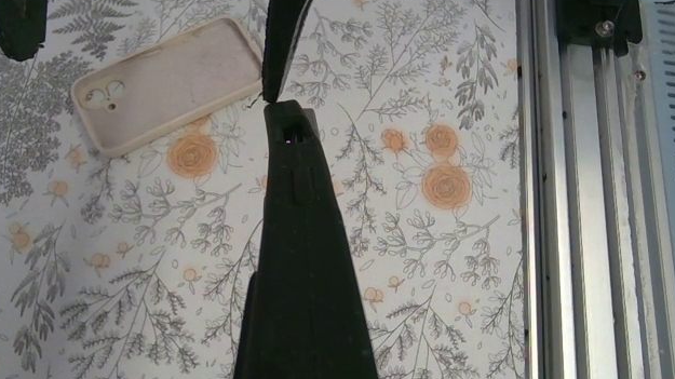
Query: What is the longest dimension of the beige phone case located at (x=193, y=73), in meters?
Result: ~0.156 m
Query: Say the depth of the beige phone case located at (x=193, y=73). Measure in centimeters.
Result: ~39.1 cm
